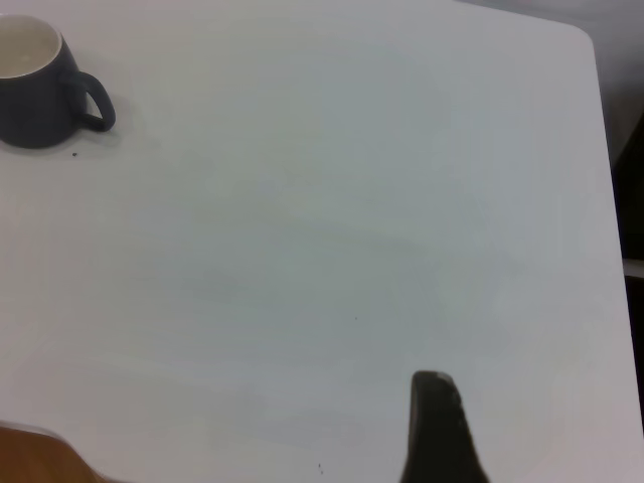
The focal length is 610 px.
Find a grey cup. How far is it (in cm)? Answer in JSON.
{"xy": [35, 85], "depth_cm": 50.4}
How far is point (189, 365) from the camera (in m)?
0.479
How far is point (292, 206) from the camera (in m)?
0.564
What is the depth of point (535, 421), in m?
0.485
